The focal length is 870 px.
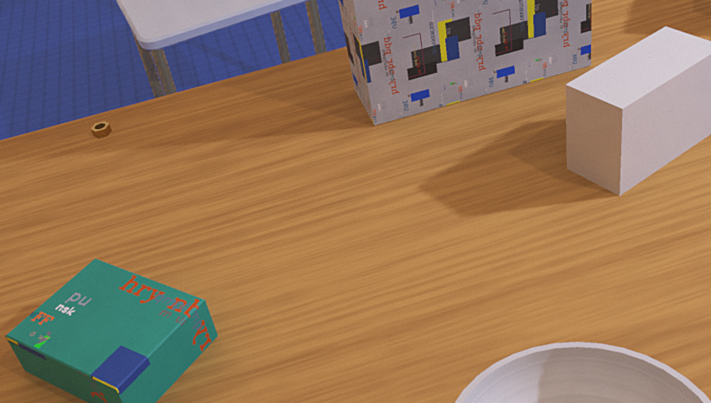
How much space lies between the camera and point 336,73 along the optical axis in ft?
2.31

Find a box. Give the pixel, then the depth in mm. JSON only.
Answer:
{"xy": [113, 336], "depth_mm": 456}

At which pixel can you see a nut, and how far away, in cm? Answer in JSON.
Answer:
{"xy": [101, 129], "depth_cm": 67.8}

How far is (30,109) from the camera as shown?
2.77 m

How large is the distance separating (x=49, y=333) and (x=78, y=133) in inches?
10.44

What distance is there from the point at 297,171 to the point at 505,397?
26.1 centimetres

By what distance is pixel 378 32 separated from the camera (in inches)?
23.27

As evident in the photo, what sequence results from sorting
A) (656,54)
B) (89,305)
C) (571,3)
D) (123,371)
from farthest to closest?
(571,3)
(656,54)
(89,305)
(123,371)

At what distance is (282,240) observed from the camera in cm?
54.5

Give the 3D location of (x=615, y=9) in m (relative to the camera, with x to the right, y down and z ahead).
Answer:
(0.214, -0.158, 0.716)

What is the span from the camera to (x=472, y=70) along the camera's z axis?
627mm

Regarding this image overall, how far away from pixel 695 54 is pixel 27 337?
41.7 cm

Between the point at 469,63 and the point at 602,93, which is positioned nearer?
the point at 602,93

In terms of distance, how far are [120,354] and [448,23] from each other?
1.031 feet

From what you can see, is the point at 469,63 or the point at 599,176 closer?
the point at 599,176

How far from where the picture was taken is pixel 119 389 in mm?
428

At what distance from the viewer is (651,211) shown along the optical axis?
0.51 meters

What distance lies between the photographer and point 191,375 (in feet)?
1.53

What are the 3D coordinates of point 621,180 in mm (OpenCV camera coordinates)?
(160, -13, 521)

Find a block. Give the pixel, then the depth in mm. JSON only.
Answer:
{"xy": [639, 109], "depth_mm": 501}
